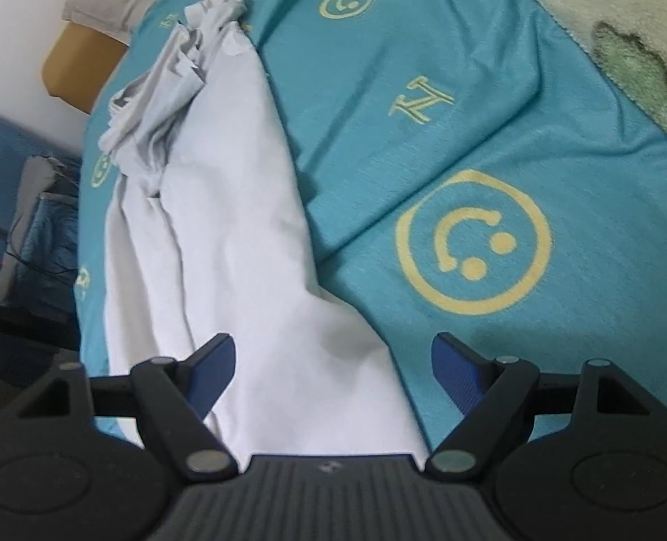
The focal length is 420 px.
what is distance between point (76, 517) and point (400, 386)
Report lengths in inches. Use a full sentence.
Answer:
The real-world distance between point (76, 517) and point (400, 386) is approximately 6.7 inches.
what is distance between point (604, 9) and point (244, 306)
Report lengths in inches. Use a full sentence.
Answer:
The real-world distance between point (604, 9) and point (244, 306) is approximately 10.4 inches.
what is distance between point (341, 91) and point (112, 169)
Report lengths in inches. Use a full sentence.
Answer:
The real-world distance between point (341, 91) and point (112, 169) is approximately 17.5 inches.
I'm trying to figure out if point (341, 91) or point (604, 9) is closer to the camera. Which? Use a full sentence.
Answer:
Between point (341, 91) and point (604, 9), the lens is nearest to point (604, 9).
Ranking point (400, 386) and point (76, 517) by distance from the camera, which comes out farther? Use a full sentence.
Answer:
Of the two, point (400, 386) and point (76, 517), the farther is point (400, 386).
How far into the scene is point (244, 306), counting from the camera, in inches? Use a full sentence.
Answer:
The distance from the camera to point (244, 306) is 9.5 inches.
